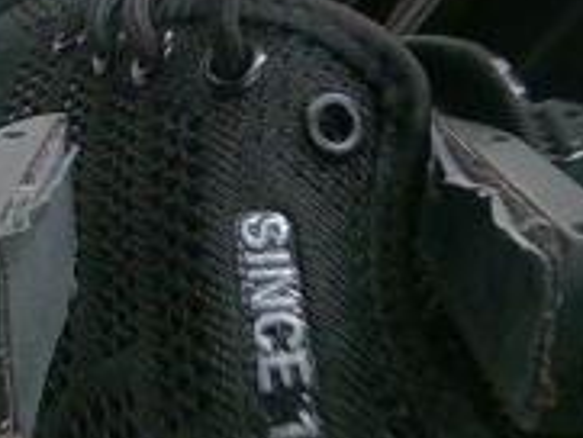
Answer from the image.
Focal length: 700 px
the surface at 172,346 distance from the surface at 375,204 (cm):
4.4
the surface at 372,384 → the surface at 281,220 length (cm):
3.2
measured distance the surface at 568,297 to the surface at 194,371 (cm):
6.1
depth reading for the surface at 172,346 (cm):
12.1
